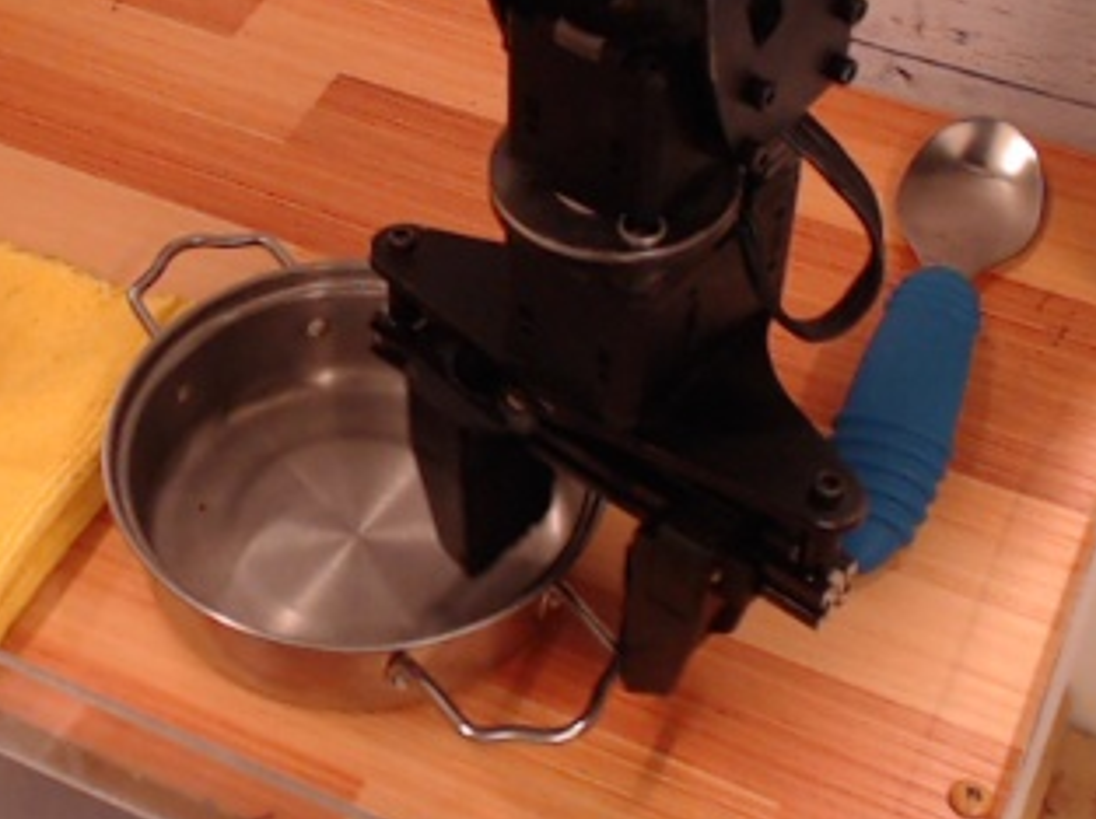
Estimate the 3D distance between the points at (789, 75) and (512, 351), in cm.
7.6
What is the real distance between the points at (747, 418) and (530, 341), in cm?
3.9
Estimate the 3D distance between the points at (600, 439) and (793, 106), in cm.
8.2
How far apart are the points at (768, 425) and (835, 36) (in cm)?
7.0
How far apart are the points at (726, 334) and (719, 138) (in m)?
0.066
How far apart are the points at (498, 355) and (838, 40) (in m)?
0.084
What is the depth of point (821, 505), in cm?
34.5
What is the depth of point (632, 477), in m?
0.375
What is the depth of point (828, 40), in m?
0.321
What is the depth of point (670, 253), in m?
0.325
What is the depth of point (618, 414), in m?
0.356
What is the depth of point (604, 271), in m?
0.326
